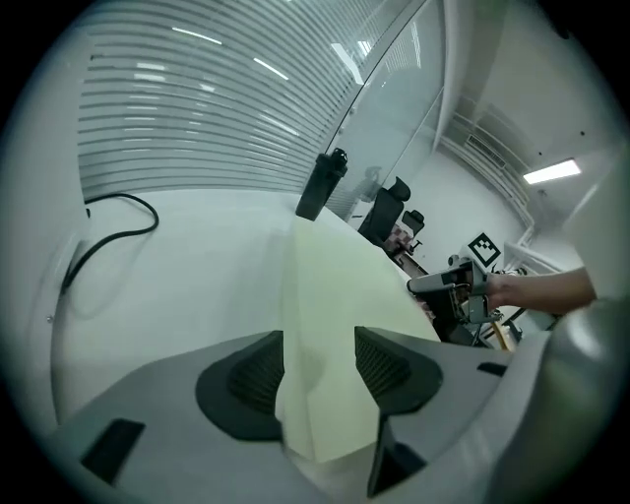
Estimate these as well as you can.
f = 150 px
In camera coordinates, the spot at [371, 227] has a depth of 56.9 in.
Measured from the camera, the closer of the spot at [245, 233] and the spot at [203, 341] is the spot at [203, 341].
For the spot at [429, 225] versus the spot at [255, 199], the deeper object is the spot at [429, 225].
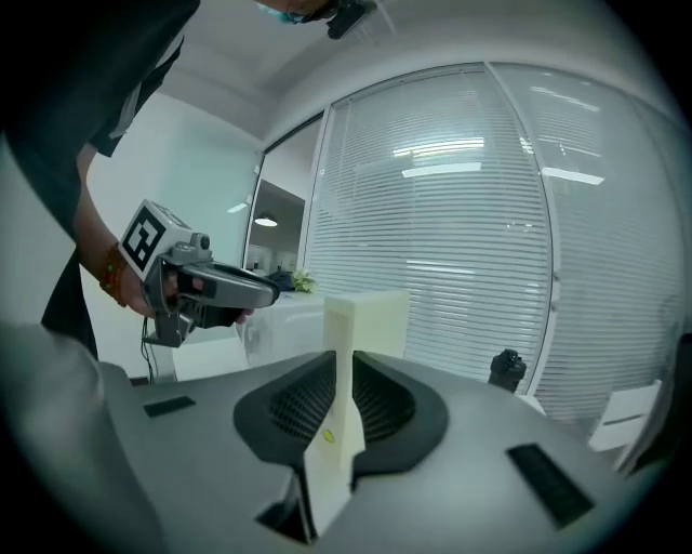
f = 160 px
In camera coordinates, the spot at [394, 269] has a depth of 25.3 in.
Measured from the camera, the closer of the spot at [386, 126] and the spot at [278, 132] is the spot at [386, 126].
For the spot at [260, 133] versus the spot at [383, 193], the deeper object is the spot at [260, 133].
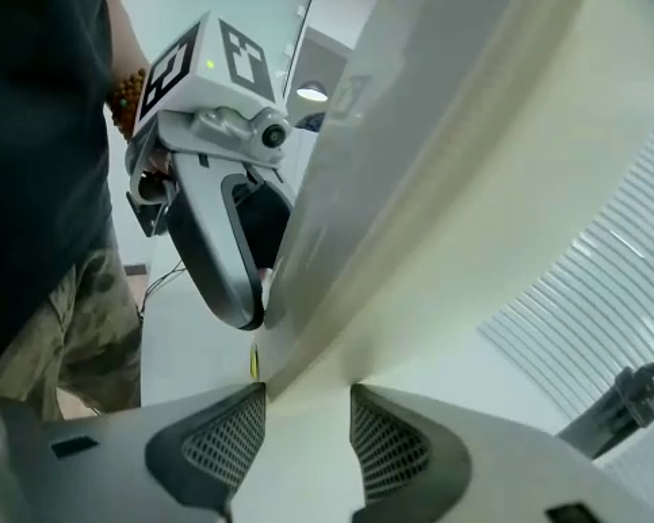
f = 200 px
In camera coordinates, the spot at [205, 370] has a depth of 7.5 in.
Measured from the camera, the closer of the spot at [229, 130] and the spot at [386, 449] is the spot at [386, 449].
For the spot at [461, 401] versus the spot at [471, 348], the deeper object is the spot at [471, 348].
